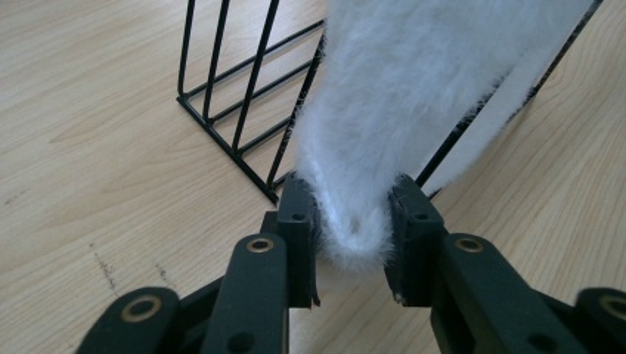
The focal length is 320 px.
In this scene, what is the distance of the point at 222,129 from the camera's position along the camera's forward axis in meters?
0.205

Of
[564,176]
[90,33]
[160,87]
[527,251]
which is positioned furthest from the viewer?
[90,33]

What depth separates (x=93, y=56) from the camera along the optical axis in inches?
9.30

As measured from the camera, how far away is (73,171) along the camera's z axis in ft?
0.606

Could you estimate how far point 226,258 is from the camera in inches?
6.34

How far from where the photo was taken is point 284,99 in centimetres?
21.9

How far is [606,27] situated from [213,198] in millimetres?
344

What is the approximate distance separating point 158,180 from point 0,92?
5.50 inches

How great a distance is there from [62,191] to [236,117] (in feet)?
0.351

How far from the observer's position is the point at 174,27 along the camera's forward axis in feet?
0.841

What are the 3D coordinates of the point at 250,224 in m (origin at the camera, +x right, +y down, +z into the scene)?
(-0.034, 0.025, 0.171)

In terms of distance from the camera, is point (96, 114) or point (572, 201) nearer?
point (572, 201)

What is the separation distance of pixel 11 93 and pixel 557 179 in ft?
1.163

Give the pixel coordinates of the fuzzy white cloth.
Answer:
[399,95]

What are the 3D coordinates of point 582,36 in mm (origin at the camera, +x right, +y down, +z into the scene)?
(221, -116, 262)

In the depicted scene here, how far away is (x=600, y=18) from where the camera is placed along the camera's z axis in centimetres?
27.6

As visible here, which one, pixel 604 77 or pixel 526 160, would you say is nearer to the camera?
pixel 526 160

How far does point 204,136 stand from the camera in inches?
7.89
